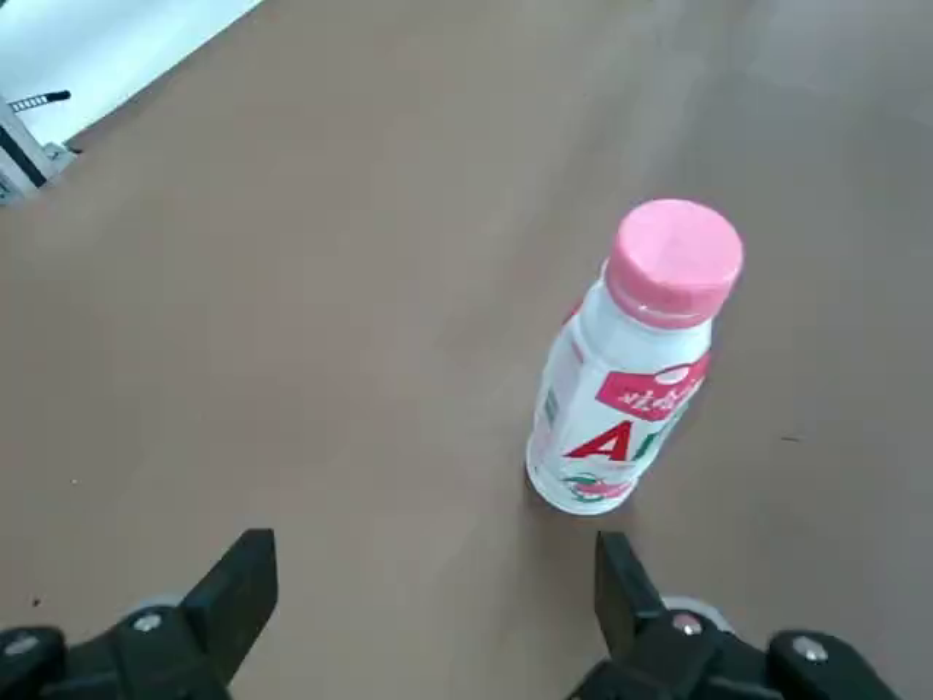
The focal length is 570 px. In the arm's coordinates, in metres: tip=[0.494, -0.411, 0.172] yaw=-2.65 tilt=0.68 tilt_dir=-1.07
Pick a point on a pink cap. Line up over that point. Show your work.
Pink cap: pixel (675, 258)
Going straight down, the gripper lands at: (461, 621)
Error right in the image ≈ 0.072 m
Error up in the image ≈ 0.078 m
Image right, in the arm's axes = (cos(yaw), sin(yaw)) = (cos(-2.65), sin(-2.65)) = (-0.882, -0.472)
Image up, in the arm's axes = (-sin(yaw), cos(yaw)) = (0.472, -0.882)
Move = error right × image right + error up × image up = 0.072 × (-0.882, -0.472) + 0.078 × (0.472, -0.882) = (-0.027, -0.103) m
Goal = tip + move = (0.494, -0.411) + (-0.027, -0.103) = (0.467, -0.514) m
Distance to move = √((-0.027)² + (-0.103)²) = 0.106 m
Already lined up (within 0.02 m)? 0.106 ≥ 0.02, so no
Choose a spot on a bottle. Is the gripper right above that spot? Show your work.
Bottle: pixel (630, 350)
Going straight down, the gripper lands at: (461, 621)
Error right in the image ≈ 0.065 m
Error up in the image ≈ 0.068 m
Image right, in the arm's axes = (cos(yaw), sin(yaw)) = (cos(-2.65), sin(-2.65)) = (-0.882, -0.472)
Image up, in the arm's axes = (-sin(yaw), cos(yaw)) = (0.472, -0.882)
Move = error right × image right + error up × image up = 0.065 × (-0.882, -0.472) + 0.068 × (0.472, -0.882) = (-0.025, -0.091) m
Goal = tip + move = (0.494, -0.411) + (-0.025, -0.091) = (0.469, -0.502) m
Distance to move = √((-0.025)² + (-0.091)²) = 0.094 m
Lined up (within 0.02 m)? 0.094 ≥ 0.02, so no
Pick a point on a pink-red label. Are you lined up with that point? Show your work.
Pink-red label: pixel (649, 397)
Going straight down, the gripper lands at: (461, 621)
Error right in the image ≈ 0.075 m
Error up in the image ≈ 0.060 m
Image right, in the arm's axes = (cos(yaw), sin(yaw)) = (cos(-2.65), sin(-2.65)) = (-0.882, -0.472)
Image up, in the arm's axes = (-sin(yaw), cos(yaw)) = (0.472, -0.882)
Move = error right × image right + error up × image up = 0.075 × (-0.882, -0.472) + 0.060 × (0.472, -0.882) = (-0.038, -0.088) m
Goal = tip + move = (0.494, -0.411) + (-0.038, -0.088) = (0.456, -0.499) m
Distance to move = √((-0.038)² + (-0.088)²) = 0.096 m
Lined up (within 0.02 m)? 0.096 ≥ 0.02, so no
